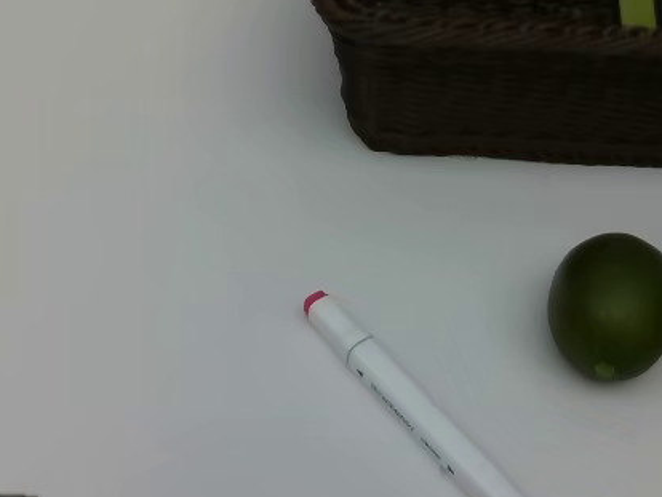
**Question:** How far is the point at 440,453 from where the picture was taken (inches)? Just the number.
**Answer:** 17.1

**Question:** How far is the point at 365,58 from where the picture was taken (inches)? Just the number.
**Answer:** 19.3

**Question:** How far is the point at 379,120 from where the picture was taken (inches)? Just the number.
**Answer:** 21.3

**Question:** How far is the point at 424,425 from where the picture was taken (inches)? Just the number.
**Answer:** 17.3

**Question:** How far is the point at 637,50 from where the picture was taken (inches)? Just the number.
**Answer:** 18.4

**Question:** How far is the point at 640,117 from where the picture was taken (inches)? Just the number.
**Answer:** 20.8

